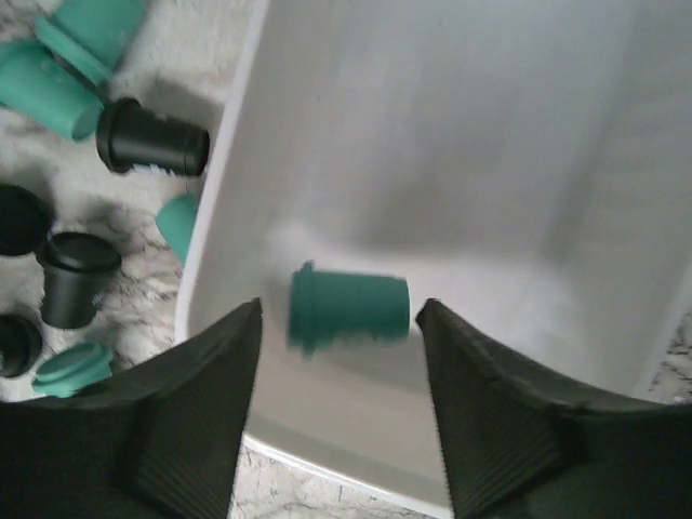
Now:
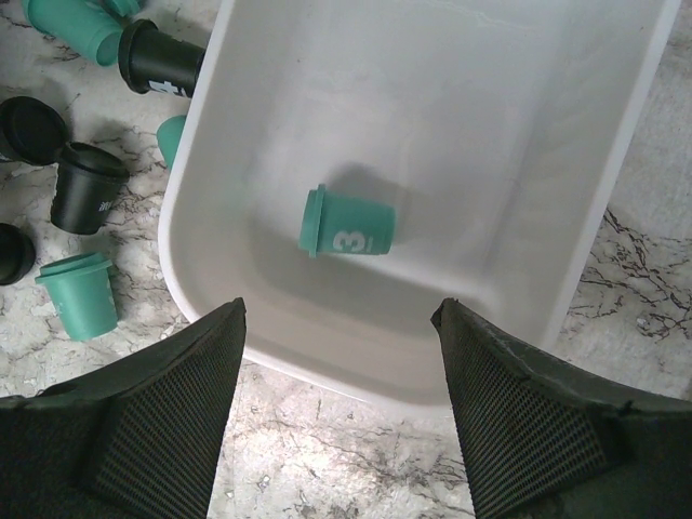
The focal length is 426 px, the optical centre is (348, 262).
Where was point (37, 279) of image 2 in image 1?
[33, 387]
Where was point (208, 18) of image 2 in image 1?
[193, 79]
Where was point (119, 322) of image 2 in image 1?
hidden
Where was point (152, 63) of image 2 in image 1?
[136, 146]
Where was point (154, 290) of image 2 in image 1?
hidden
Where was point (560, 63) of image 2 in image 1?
[595, 120]
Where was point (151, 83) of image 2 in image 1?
[136, 166]
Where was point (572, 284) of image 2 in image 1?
hidden
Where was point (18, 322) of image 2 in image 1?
hidden
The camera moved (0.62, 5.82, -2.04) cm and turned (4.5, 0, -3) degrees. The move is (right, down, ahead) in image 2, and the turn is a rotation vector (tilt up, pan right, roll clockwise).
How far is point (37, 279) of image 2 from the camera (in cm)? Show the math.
Same point in image 1: (33, 387)
Lens distortion: small
Corrected for the turn = (33, 387) rotated by (-4.5, 0, 3) degrees = (18, 407)
Disparity in y = 407 - 279 = 128 px
Pixels from centre = 407 - 262 = 145 px
Depth = (focal length * move down - pixels from centre * move ahead) / disparity = (426 * 5.82 - 145 * (-2.04)) / 128 = (2479.32 - (-295.8)) / 128 = 2775.12 / 128 = 21.7 cm
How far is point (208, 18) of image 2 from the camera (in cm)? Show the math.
Same point in image 1: (193, 79)
Lens distortion: small
Corrected for the turn = (193, 79) rotated by (-4.5, 0, 3) degrees = (206, 110)
Disparity in y = 110 - 18 = 92 px
Pixels from centre = 110 - 262 = -152 px
Depth = (focal length * move down - pixels from centre * move ahead) / disparity = (426 * 5.82 - (-152) * (-2.04)) / 92 = (2479.32 - 310.08) / 92 = 2169.24 / 92 = 23.6 cm
